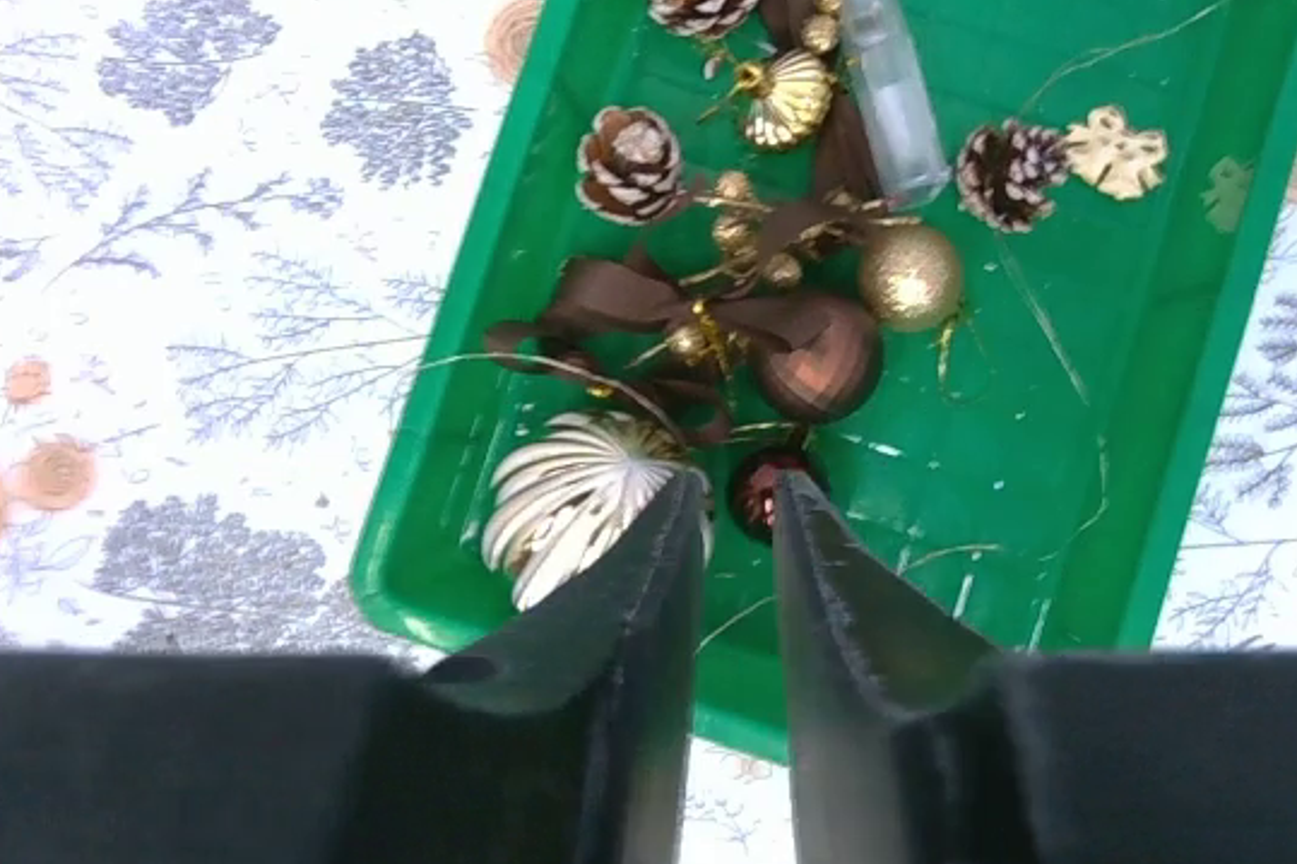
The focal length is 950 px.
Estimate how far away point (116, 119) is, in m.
0.371
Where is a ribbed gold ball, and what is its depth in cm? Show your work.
Location: (913, 268)
Edge pixels: (860, 279), (963, 279)
Size in pixels = 963 - 860 = 103 px
Real size ≈ 3.6 cm
Depth = focal length × real size / size in pixels = 950 × 3.6 / 103 = 33.2 cm
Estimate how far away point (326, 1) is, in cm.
37.2
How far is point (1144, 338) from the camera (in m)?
0.344
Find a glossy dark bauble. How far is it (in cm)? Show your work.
Location: (751, 487)
Edge pixels: (734, 522), (810, 455)
Size in pixels = √((810 - 734)² + (522 - 455)²) = 101 px
Real size ≈ 3.5 cm
Depth = focal length × real size / size in pixels = 950 × 3.5 / 101 = 32.9 cm
